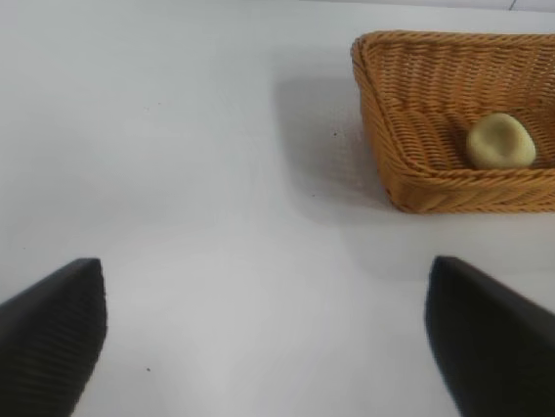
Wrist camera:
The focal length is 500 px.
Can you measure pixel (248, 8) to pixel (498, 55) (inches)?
Around 12.3 inches.

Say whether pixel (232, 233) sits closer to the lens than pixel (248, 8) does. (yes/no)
yes

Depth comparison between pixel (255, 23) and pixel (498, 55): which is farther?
Pixel (255, 23) is more distant.

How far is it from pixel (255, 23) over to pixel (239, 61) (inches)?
Somewhere around 3.1 inches.

